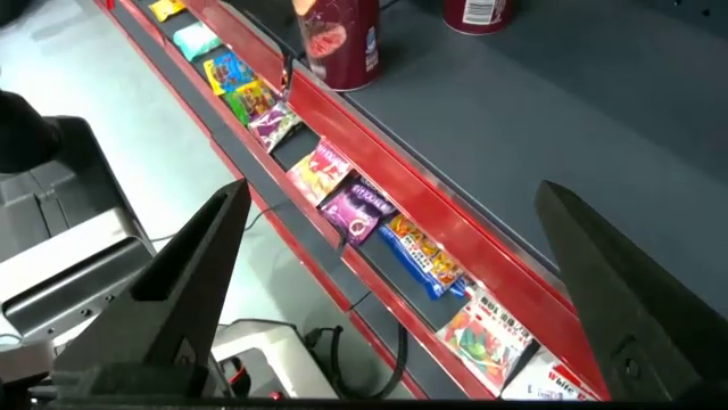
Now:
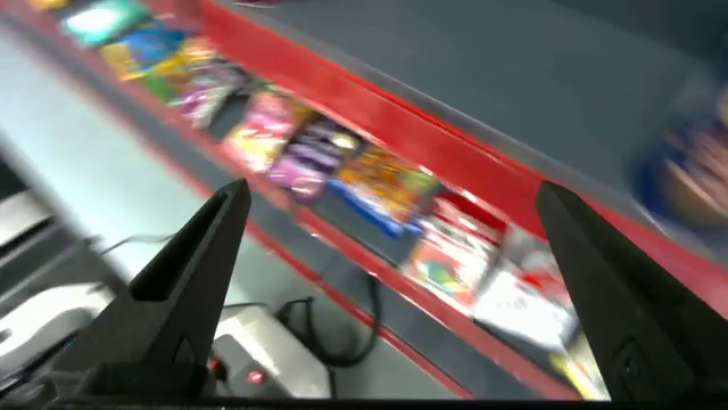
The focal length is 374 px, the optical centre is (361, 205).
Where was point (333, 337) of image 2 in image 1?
[355, 370]
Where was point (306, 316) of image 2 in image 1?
[332, 344]
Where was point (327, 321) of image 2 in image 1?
[351, 353]
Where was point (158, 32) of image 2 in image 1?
hidden
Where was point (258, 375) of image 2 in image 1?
[276, 396]
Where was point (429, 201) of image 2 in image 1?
hidden
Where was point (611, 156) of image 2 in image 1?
hidden
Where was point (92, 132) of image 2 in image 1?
[170, 127]
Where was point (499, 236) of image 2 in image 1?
hidden
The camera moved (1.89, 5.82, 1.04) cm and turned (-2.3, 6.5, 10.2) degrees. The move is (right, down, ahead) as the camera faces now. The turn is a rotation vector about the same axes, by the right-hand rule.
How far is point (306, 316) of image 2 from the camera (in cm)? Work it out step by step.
Same point in image 1: (332, 344)
Lens distortion: small
With the camera's turn undone = (332, 344) rotated by (2.3, -6.5, -10.2) degrees = (314, 335)
Disparity in y = 335 - 316 = 19 px
Pixels from centre = 335 - 205 = 130 px
Depth = (focal length * move down - pixels from centre * move ahead) / disparity = (374 * 5.82 - 130 * 1.04) / 19 = (2176.68 - 135.2) / 19 = 2041.48 / 19 = 107.4 cm
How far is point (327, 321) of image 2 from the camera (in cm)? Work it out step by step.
Same point in image 1: (351, 353)
Lens distortion: small
With the camera's turn undone = (351, 353) rotated by (2.3, -6.5, -10.2) degrees = (334, 340)
Disparity in y = 340 - 321 = 19 px
Pixels from centre = 340 - 205 = 135 px
Depth = (focal length * move down - pixels from centre * move ahead) / disparity = (374 * 5.82 - 135 * 1.04) / 19 = (2176.68 - 140.4) / 19 = 2036.28 / 19 = 107.2 cm
